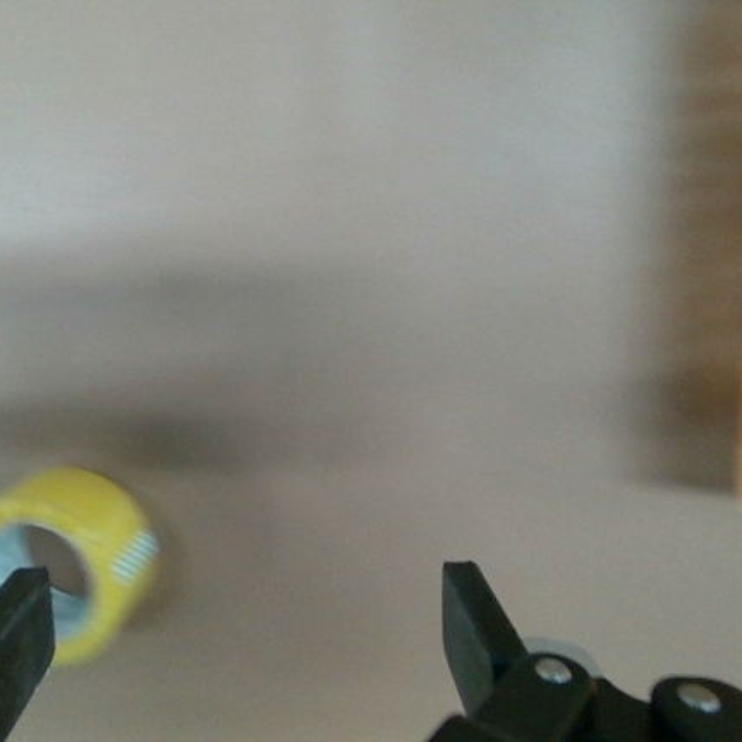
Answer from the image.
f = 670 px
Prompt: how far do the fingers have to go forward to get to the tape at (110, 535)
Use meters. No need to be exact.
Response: Approximately 0.19 meters.

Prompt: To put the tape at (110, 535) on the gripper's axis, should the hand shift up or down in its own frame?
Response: Go down.

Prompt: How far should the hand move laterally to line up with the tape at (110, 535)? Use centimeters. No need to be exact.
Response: From here, 9 centimeters to the left.

